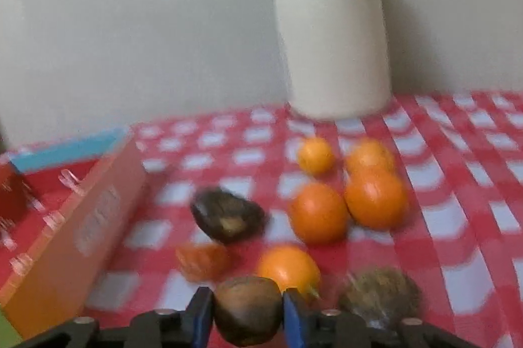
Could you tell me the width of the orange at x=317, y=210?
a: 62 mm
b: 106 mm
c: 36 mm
c
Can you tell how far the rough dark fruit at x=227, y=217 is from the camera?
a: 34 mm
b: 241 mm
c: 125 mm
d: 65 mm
b
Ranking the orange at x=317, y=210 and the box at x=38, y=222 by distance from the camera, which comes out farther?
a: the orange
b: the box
b
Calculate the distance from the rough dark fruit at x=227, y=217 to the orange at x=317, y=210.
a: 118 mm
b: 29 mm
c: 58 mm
c
